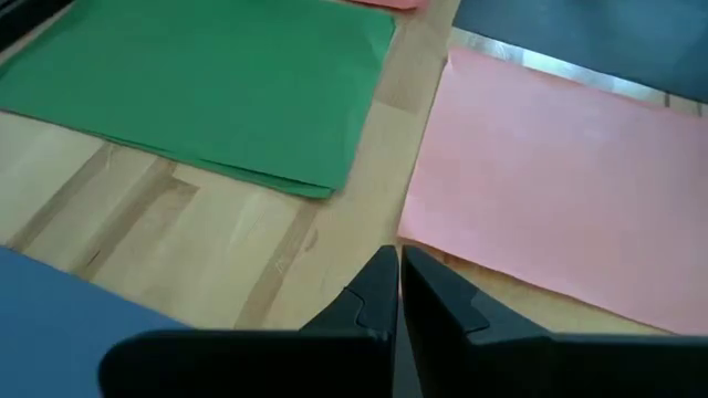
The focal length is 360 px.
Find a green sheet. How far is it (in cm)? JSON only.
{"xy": [222, 83], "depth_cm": 31.2}
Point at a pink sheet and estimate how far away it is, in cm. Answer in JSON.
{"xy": [559, 188], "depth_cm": 28.8}
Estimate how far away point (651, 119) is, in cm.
33.7
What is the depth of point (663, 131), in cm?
33.1
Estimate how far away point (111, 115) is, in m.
0.283
